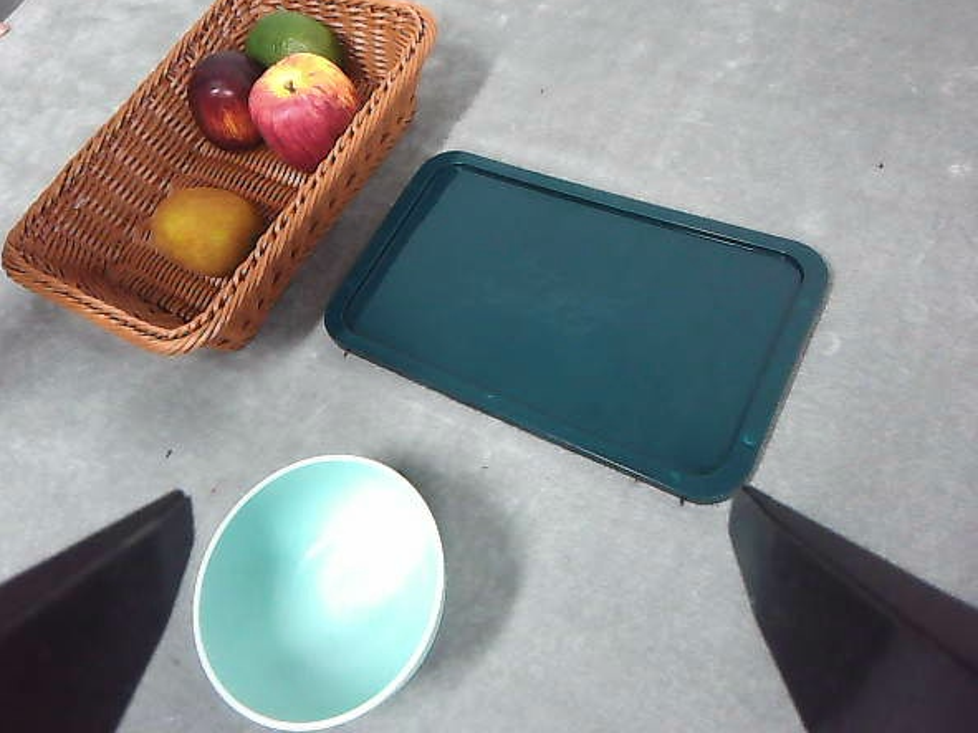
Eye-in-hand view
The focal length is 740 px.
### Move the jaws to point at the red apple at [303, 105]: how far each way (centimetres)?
left: 10.1 centimetres; up: 3.6 centimetres

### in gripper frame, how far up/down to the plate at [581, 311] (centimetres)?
down: 7.4 centimetres

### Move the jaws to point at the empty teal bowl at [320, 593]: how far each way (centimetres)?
left: 7.5 centimetres; down: 20.0 centimetres

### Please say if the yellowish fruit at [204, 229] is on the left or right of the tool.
left

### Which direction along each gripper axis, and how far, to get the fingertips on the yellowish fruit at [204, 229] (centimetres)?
left: 16.6 centimetres; down: 3.9 centimetres; forward: 36.9 centimetres

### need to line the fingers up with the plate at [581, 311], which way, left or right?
right

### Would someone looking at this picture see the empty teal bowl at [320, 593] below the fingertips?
yes

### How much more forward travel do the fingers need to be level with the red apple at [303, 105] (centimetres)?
around 39.4 centimetres

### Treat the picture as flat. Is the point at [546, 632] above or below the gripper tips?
below

